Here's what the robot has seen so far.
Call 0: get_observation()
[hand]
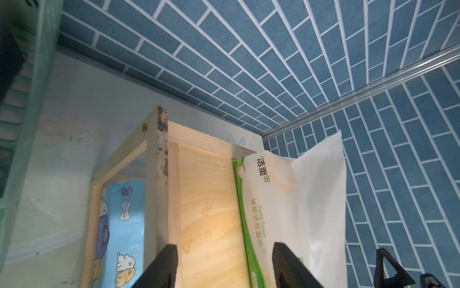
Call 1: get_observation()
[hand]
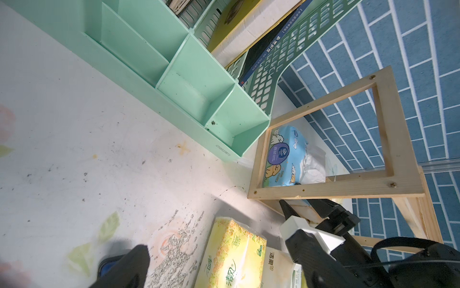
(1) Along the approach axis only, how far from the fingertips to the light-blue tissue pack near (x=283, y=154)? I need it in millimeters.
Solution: 223
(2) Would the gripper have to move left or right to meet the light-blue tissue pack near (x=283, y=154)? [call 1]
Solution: right
